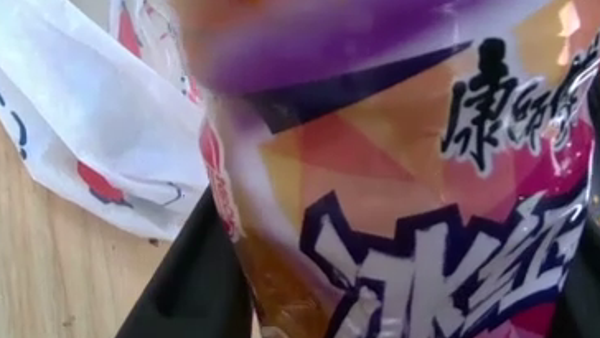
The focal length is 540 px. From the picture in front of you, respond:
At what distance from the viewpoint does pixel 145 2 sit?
0.289 metres

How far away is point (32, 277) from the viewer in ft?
0.512

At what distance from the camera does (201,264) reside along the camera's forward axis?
90 millimetres

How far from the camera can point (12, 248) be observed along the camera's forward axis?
153mm

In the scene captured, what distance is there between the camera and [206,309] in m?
0.082

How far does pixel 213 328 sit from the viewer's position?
0.253ft

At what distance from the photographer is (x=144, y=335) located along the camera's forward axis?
7.6cm

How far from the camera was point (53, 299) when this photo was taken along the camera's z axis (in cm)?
16.1
